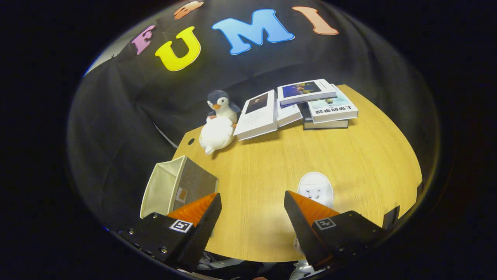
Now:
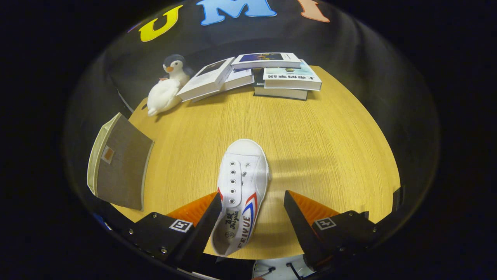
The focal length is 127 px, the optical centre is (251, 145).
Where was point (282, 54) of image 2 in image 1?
[316, 83]
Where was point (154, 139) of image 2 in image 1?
[218, 176]
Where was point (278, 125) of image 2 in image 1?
[332, 155]
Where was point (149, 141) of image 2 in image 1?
[214, 178]
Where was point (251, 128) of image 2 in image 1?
[312, 161]
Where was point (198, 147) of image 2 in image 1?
[269, 182]
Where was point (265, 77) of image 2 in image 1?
[313, 114]
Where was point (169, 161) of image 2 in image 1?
[240, 195]
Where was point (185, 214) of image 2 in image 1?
on the gripper
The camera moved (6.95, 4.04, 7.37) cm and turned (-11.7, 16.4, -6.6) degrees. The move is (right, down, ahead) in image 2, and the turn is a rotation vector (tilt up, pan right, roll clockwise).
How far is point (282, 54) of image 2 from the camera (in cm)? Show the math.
Same point in image 1: (316, 83)
Lens distortion: too large to triangulate
Depth ≈ 37.8 cm
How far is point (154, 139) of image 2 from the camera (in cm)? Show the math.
Same point in image 1: (218, 176)
Lens distortion: too large to triangulate
Depth ≈ 35.2 cm
